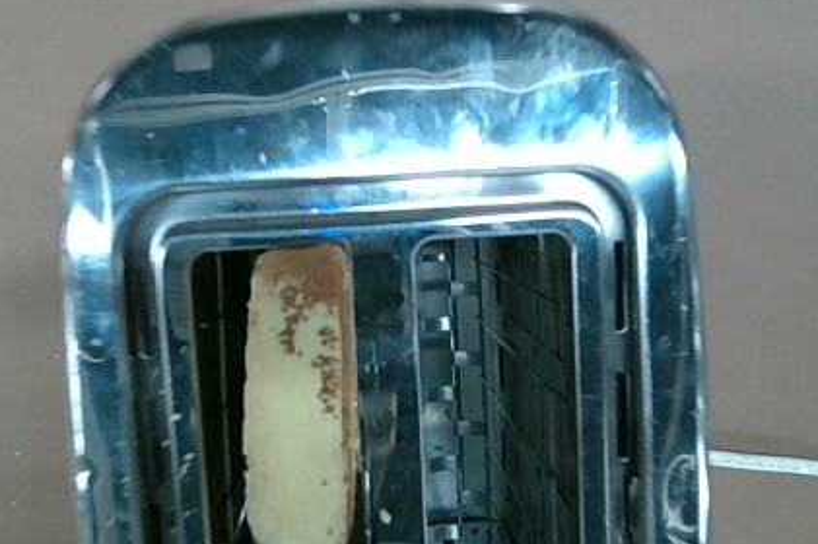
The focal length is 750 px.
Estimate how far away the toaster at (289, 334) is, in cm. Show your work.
Actual span: about 14.9 cm
Edges: (67, 334), (700, 334)
Span in the image = 700 - 67 = 633 px
Depth = focal length * actual span / span in the image = 750 * 14.9 / 633 = 17.7 cm
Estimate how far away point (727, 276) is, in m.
0.35
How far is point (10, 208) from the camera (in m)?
0.35
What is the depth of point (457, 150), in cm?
16.9
